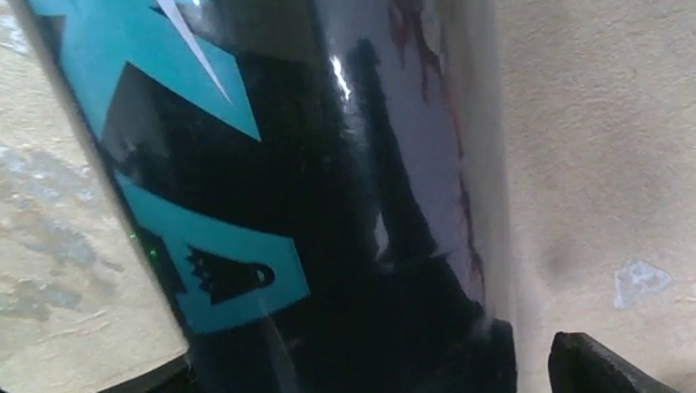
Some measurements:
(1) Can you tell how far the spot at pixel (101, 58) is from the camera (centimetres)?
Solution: 7.3 centimetres.
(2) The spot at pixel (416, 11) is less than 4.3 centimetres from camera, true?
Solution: No.
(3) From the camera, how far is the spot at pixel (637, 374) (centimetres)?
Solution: 10.6 centimetres.
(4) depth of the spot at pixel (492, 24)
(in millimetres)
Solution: 121 millimetres.
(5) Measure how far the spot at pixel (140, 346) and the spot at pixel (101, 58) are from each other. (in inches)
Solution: 4.9 inches.
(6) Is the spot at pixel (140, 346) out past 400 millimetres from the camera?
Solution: No.
